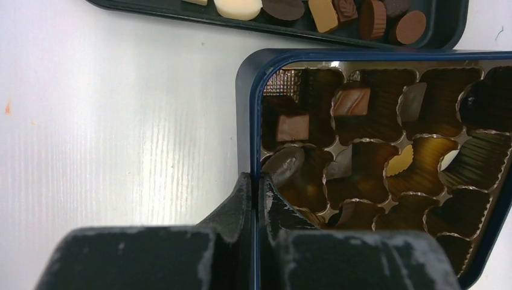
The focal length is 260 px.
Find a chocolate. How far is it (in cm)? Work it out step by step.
Position in the image: (372, 13)
Edge pixels: (360, 20), (386, 20)
Size in the image = 386 - 360 = 26 px
Real size ~ 2.2 cm
Depth = focal length * real size / size in the image = 260 * 2.2 / 26 = 22.0 cm
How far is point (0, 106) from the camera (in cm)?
20.7
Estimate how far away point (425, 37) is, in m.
0.26
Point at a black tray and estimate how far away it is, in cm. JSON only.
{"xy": [445, 12], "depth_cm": 24.8}
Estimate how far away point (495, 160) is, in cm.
17.7
